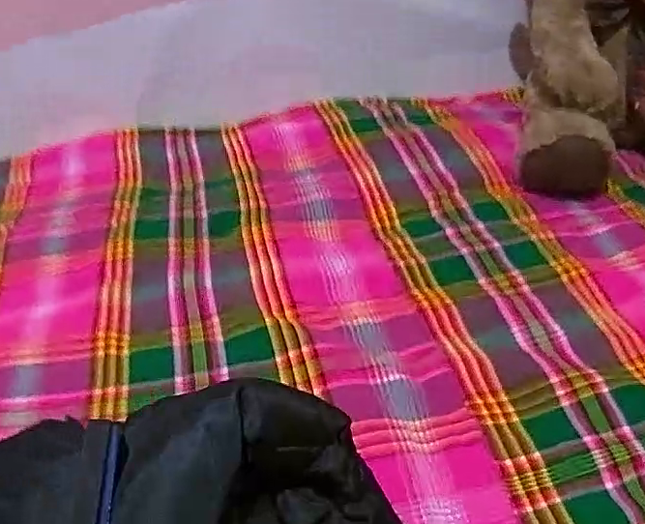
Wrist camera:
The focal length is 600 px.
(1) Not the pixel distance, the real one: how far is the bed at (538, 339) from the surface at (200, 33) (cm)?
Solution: 52.7 centimeters or so.
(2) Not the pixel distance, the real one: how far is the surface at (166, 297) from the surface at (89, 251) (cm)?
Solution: 11.4 centimeters or so.
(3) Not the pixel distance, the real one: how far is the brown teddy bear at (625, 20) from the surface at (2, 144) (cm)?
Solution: 80.7 centimeters or so.
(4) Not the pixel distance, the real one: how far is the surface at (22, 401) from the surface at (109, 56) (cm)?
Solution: 47.0 centimeters or so.
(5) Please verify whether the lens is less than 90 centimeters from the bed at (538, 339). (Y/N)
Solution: Y
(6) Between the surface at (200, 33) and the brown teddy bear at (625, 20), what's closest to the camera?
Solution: Looks like the brown teddy bear at (625, 20).
